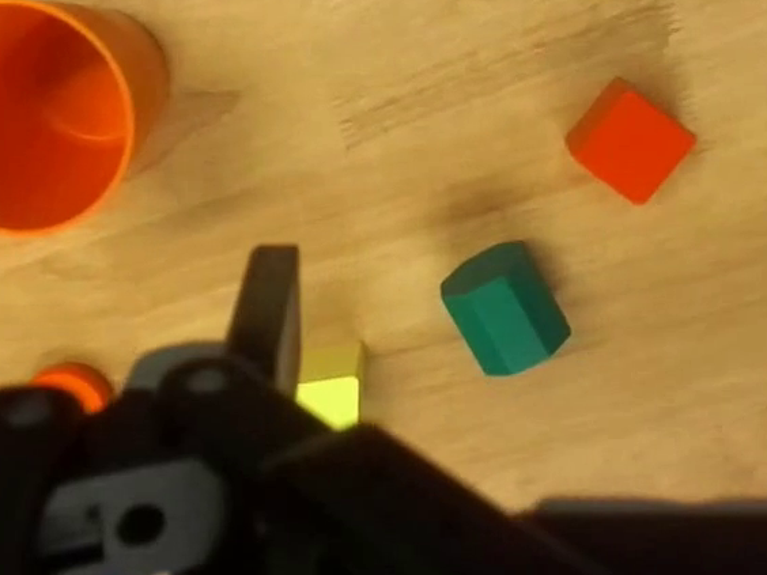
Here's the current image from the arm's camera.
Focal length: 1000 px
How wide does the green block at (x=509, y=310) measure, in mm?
39 mm.

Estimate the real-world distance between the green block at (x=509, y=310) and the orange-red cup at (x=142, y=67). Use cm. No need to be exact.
16 cm.

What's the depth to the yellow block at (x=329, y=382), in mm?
382 mm.

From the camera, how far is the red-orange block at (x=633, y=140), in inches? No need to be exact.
14 in.

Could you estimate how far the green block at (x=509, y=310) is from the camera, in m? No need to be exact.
0.37 m.

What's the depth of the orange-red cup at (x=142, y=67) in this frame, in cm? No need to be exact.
34 cm.

